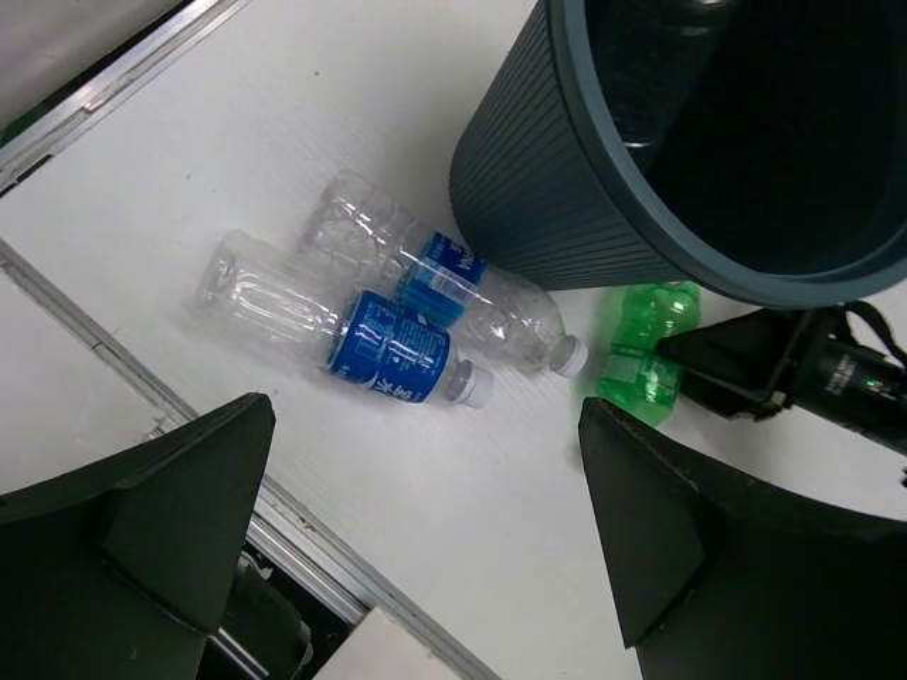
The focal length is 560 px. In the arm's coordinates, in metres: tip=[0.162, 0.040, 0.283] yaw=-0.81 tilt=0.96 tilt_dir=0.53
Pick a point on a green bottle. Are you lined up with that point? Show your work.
Green bottle: pixel (638, 381)
Going straight down, the gripper lands at: (320, 382)
Gap right in the image: about 0.238 m
Gap up in the image: about 0.000 m
Image right, in the arm's axes = (cos(yaw), sin(yaw)) = (cos(-0.81), sin(-0.81)) = (0.689, -0.724)
Image up, in the arm's axes = (-sin(yaw), cos(yaw)) = (0.724, 0.689)
Move = gap right * image right + gap up * image up = 0.238 * (0.689, -0.724) + 0.000 * (0.724, 0.689) = (0.164, -0.172) m
New position = tip + move = (0.162, 0.040) + (0.164, -0.172) = (0.326, -0.132) m
Distance to move = sqrt(0.164^2 + (-0.172)^2) = 0.238 m
Lined up (within 0.02 m)? 0.238 >= 0.02, so no
